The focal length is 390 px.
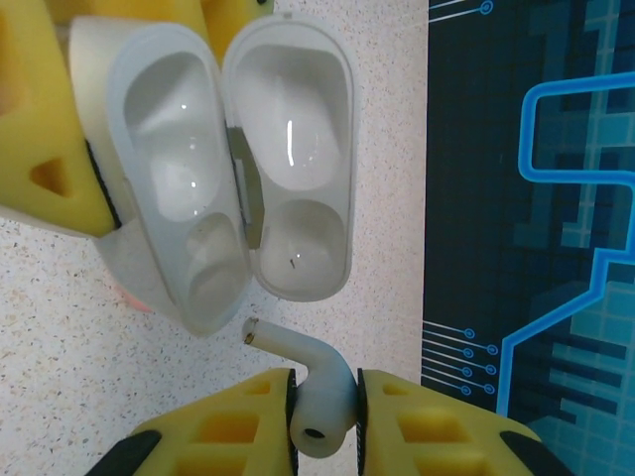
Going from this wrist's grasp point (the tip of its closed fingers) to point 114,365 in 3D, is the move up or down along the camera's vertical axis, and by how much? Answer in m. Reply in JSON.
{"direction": "down", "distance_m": 0.061}

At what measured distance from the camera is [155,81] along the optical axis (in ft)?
0.174

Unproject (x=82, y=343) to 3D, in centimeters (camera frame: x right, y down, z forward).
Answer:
(-17.0, 7.3, 27.8)

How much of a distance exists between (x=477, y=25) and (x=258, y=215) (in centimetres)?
61.8

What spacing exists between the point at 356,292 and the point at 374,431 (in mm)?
478

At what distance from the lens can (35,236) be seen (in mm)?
248

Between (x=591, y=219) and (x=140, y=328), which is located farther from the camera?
(x=591, y=219)

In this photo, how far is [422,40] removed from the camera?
0.585 meters

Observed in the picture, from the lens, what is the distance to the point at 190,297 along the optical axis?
72mm

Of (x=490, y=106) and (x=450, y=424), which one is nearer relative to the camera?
(x=450, y=424)

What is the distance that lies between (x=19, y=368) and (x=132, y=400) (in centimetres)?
8.8

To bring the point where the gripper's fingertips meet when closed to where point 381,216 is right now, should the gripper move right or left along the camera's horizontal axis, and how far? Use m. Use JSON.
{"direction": "right", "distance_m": 0.089}

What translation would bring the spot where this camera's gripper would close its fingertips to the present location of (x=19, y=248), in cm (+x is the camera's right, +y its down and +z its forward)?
(-19.0, -3.1, 14.9)

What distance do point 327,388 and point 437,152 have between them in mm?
609

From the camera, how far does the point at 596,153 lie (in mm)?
496

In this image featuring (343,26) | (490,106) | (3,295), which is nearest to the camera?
(3,295)

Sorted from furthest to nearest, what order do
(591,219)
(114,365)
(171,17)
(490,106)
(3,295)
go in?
(490,106) > (591,219) > (114,365) > (3,295) > (171,17)

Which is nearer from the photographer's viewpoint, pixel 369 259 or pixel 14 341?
pixel 14 341

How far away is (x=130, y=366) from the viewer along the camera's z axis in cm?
30.6

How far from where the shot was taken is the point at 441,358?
0.704 metres

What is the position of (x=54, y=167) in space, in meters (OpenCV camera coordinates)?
(-0.035, -0.010, 0.051)

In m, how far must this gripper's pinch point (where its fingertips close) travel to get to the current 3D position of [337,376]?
0.012

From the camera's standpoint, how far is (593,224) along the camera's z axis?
20.24 inches

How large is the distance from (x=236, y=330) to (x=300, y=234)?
1.076 feet

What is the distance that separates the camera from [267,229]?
0.077 meters

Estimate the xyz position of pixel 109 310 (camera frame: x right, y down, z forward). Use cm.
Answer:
(-15.7, 5.2, 28.9)

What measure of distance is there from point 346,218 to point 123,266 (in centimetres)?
4.1
